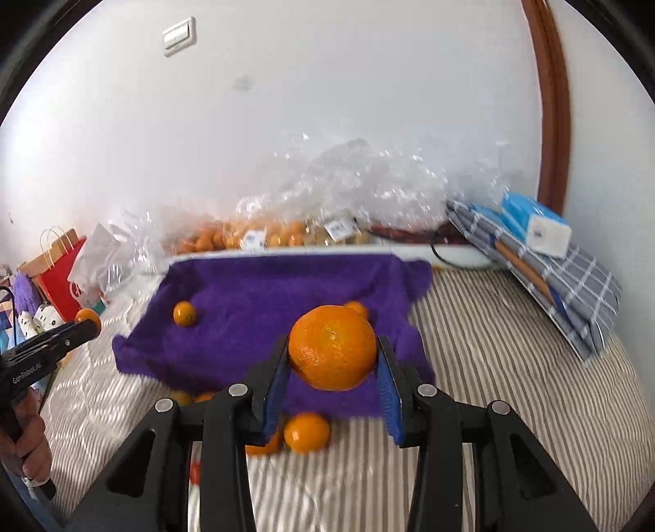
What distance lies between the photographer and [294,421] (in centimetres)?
17.2

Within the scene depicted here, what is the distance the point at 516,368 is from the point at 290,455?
0.769ft

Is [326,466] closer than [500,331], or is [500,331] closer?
[326,466]

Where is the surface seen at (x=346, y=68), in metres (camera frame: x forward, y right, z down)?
(0.345, 0.026, -0.388)

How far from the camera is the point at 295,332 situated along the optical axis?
0.361ft

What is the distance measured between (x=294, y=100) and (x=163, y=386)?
1.654 feet

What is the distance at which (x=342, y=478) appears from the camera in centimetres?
14.9

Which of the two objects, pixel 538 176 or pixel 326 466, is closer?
pixel 326 466

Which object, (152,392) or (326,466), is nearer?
(326,466)

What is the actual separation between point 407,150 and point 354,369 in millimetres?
451

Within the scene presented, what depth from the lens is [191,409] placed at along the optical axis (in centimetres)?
6.8

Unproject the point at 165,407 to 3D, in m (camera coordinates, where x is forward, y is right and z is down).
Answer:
(0.061, -0.054, 0.042)

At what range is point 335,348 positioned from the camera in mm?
100

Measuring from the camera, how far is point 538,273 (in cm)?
22.8

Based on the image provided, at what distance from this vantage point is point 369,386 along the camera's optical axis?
182mm

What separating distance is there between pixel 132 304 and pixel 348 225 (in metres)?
0.43

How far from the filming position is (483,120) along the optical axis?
14.43 inches
